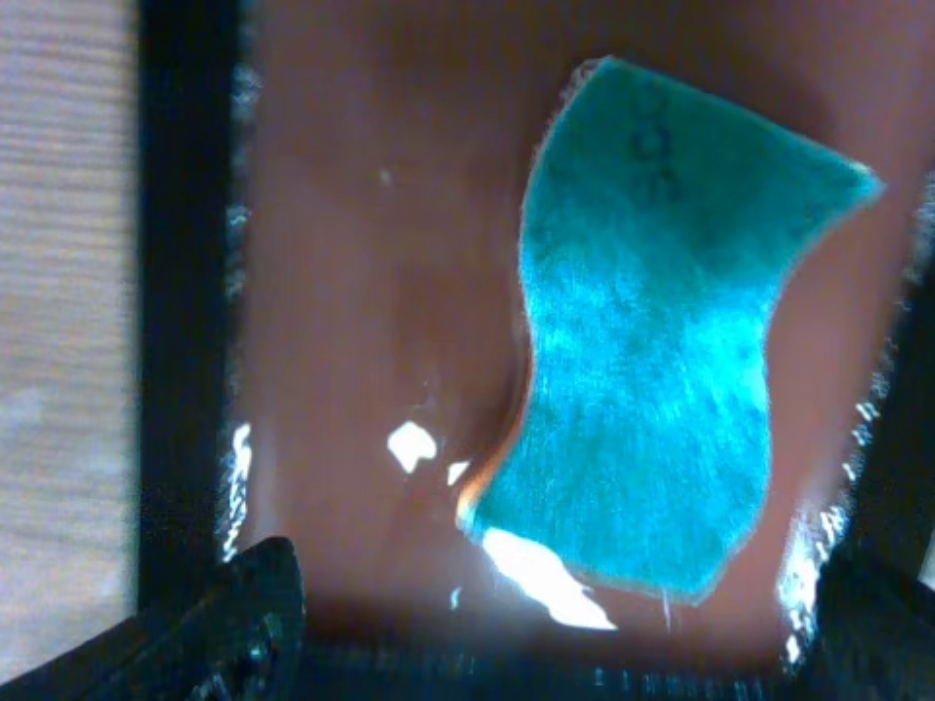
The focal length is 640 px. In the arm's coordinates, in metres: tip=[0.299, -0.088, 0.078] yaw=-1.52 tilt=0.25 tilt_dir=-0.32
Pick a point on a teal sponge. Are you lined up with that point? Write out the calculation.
Teal sponge: at (655, 333)
Spot straight below the gripper: (535, 433)
Gap right in the image ≈ 0.027 m
Gap up in the image ≈ 0.026 m
Image right, in the arm's axes = (cos(yaw), sin(yaw)) = (cos(-1.52), sin(-1.52)) = (0.051, -0.999)
Image up, in the arm's axes = (-sin(yaw), cos(yaw)) = (0.999, 0.051)
Move = gap right · image right + gap up · image up = 0.027 · (0.051, -0.999) + 0.026 · (0.999, 0.051) = (0.027, -0.026) m
Goal = tip + move = (0.299, -0.088) + (0.027, -0.026) = (0.326, -0.114) m
Length of the move = √(0.027² + (-0.026)²) = 0.037 m
Lined up (within 0.02 m)? 0.037 ≥ 0.02, so no
